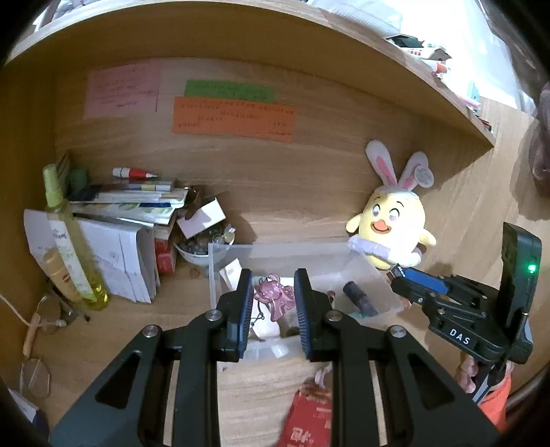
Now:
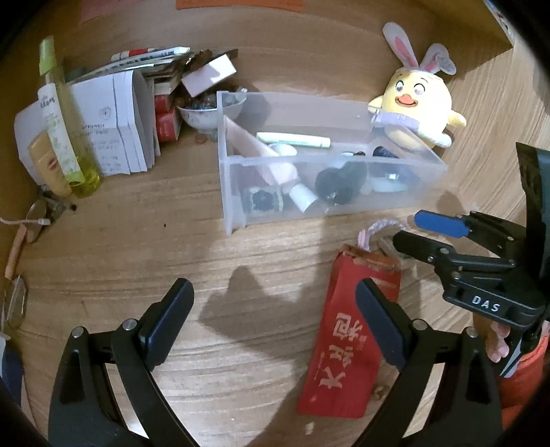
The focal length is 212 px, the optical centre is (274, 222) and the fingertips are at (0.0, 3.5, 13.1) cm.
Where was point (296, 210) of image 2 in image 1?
[270, 356]
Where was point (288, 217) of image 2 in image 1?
[263, 361]
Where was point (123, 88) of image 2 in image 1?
[129, 244]
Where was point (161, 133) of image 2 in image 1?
[160, 267]
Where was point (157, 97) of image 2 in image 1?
[157, 240]
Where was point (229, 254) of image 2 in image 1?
[221, 387]
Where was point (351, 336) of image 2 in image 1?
[303, 439]
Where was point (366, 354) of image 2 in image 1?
out of view
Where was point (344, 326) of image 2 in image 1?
[298, 434]
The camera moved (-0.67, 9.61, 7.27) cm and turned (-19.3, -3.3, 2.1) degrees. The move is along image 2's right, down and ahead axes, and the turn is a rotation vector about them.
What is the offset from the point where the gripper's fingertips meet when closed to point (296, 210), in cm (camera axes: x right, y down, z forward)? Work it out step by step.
Match in image 1: (270, 356)
Lens distortion: too large to triangulate
Depth by eye ~ 19.2 cm
Right of the camera = (x - centre x) * depth / focal length = (296 - 274) * 19.2 / 212 = 2.0 cm
Down from the camera = (y - centre y) * depth / focal length = (210 - 222) * 19.2 / 212 = -1.1 cm
From the fingertips = (right, down, depth) - fingertips = (2.0, -1.1, 19.2) - (0.0, 3.5, 13.1) = (2.0, -4.6, 6.1) cm
Would the fingertips close on that exact spot? no
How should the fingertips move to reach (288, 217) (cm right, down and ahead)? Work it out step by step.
Match in image 1: (263, 361)
Lens distortion: too large to triangulate
Depth by eye ~ 19.8 cm
Right of the camera = (x - centre x) * depth / focal length = (288 - 274) * 19.8 / 212 = 1.3 cm
Down from the camera = (y - centre y) * depth / focal length = (217 - 222) * 19.8 / 212 = -0.5 cm
From the fingertips = (right, down, depth) - fingertips = (1.3, -0.5, 19.8) - (0.0, 3.5, 13.1) = (1.3, -4.0, 6.7) cm
Would the fingertips close on that exact spot? no
